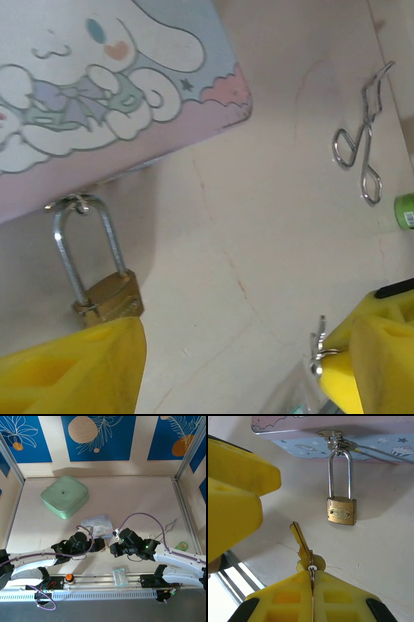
How far sideways must you move the gripper to be aligned with the pastel cartoon tin at x=77, y=78?
[1] 5.3cm left
[2] 5.3cm right
1
How far forward must the end effector still travel before its fingertips draw level with the pastel cartoon tin at x=77, y=78?
[1] 4.2cm
[2] 7.8cm
1
Figure out if the end effector must move up or down in its own image frame to point at the pastel cartoon tin at x=77, y=78.
[1] down
[2] up
2
